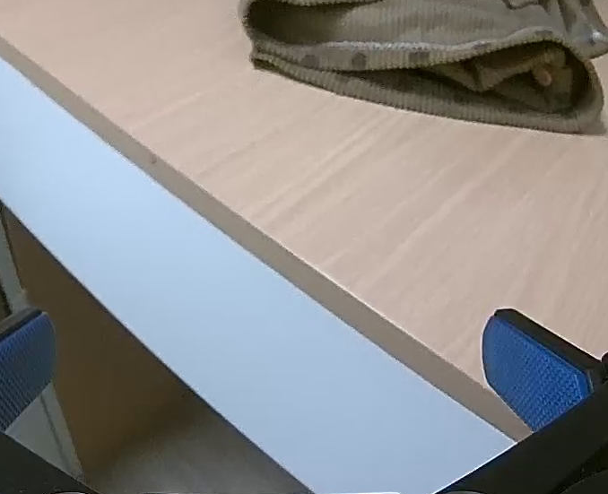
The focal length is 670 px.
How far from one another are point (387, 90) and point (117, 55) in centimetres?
15.3

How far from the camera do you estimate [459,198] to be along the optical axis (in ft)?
0.986

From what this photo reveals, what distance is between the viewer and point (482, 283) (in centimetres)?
26.5

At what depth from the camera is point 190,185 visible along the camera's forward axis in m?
0.293

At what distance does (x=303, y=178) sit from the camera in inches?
11.85

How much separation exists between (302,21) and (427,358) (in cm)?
20.1

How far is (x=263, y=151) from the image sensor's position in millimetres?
311

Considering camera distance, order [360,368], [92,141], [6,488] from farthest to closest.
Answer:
[92,141] > [360,368] > [6,488]

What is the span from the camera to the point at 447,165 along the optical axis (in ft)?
1.038

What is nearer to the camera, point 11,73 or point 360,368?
point 360,368

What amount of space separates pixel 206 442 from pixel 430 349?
860mm

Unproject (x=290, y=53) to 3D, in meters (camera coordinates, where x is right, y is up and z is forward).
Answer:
(-0.007, 0.104, 0.352)

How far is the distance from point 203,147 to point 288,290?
8.2 centimetres

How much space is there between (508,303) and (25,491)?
222 millimetres

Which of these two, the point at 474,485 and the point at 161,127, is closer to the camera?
the point at 474,485

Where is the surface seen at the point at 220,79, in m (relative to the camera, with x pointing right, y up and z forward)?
(-0.045, 0.089, 0.350)

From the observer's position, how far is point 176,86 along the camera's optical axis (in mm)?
340

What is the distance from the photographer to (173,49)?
14.36 inches

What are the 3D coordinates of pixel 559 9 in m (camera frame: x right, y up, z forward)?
(0.163, 0.145, 0.384)

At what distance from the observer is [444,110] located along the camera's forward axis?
13.59 inches

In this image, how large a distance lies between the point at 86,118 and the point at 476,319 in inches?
8.50

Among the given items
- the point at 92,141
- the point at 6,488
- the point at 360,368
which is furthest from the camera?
the point at 92,141
